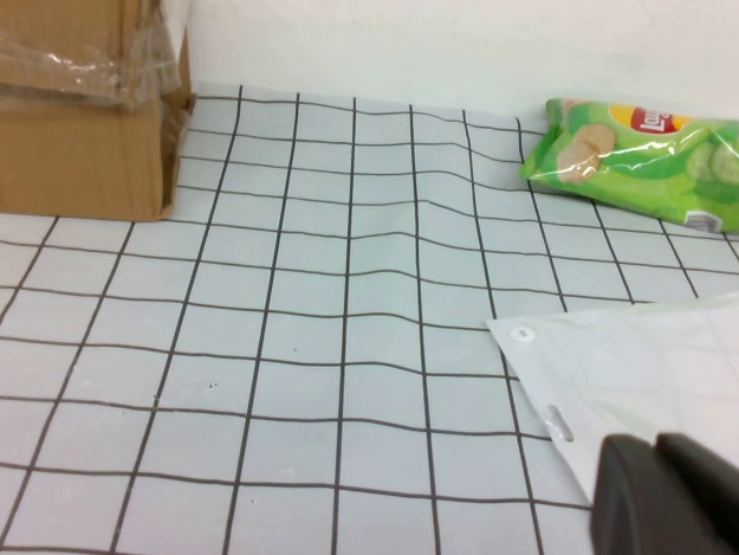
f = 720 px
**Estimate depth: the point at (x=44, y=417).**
12.7 inches

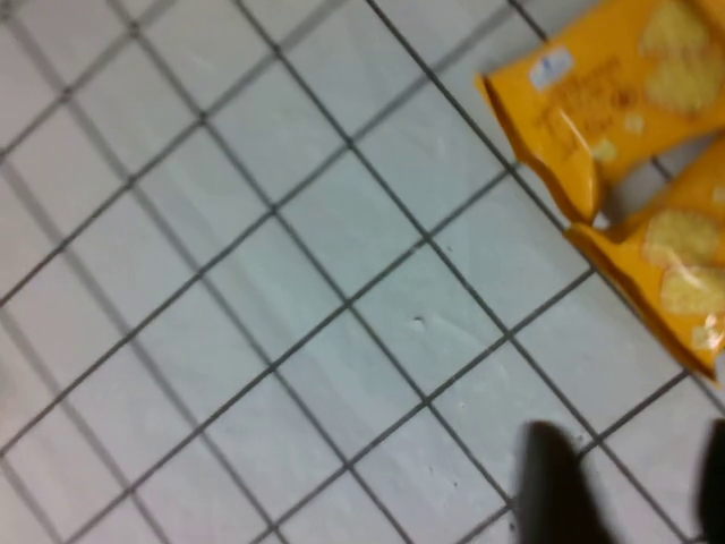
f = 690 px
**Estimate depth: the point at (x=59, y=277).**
12.4 inches

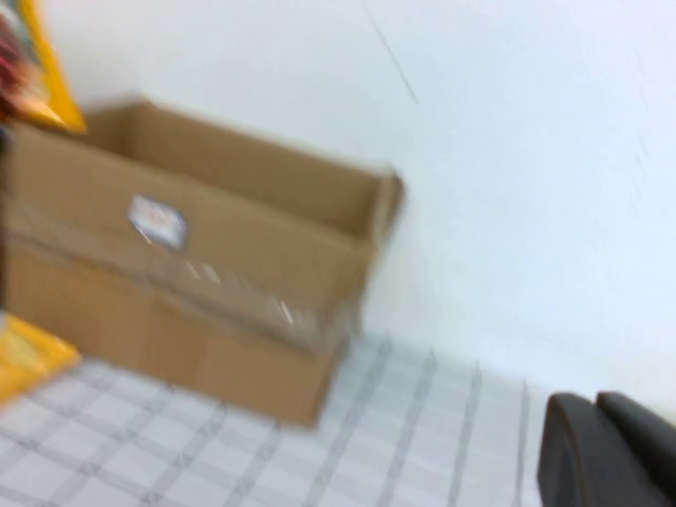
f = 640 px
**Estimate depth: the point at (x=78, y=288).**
18.7 inches

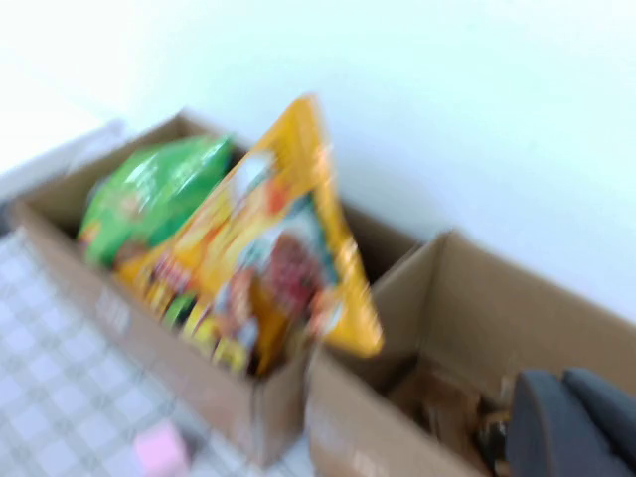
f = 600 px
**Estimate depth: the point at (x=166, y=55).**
27.4 inches

